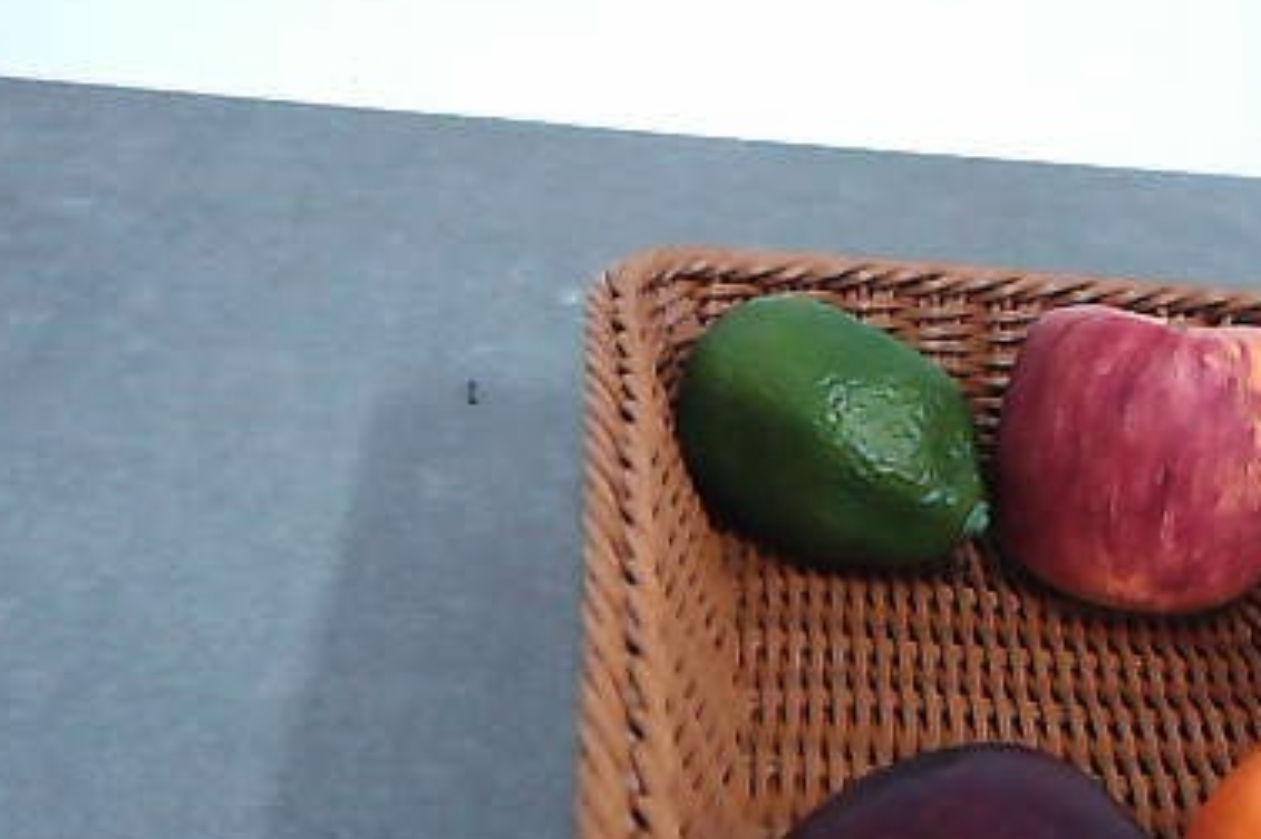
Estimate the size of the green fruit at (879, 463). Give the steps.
Real size ≈ 8.0 cm
Opposite edges: (688, 368), (984, 516)
Size in pixels = sqrt((984 - 688)^2 + (516 - 368)^2) = 331 px
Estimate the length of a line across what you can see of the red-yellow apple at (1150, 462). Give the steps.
Real size ≈ 6.5 cm
Opposite edges: (1130, 609), (1170, 321)
Size in pixels = sqrt((1170 - 1130)^2 + (609 - 321)^2) = 291 px
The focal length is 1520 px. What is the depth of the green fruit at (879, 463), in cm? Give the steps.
Depth = focal length * real size / size in pixels = 1520 * 8.0 / 331 = 36.7 cm
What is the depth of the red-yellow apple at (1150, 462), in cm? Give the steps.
Depth = focal length * real size / size in pixels = 1520 * 6.5 / 291 = 34.0 cm
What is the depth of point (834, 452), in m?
0.349
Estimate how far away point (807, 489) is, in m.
0.355
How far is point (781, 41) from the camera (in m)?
0.687
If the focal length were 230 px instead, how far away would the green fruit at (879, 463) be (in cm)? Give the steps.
Depth = focal length * real size / size in pixels = 230 * 8.0 / 331 = 5.6 cm
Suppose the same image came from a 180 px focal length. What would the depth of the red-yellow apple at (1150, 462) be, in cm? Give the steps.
Depth = focal length * real size / size in pixels = 180 * 6.5 / 291 = 4.0 cm
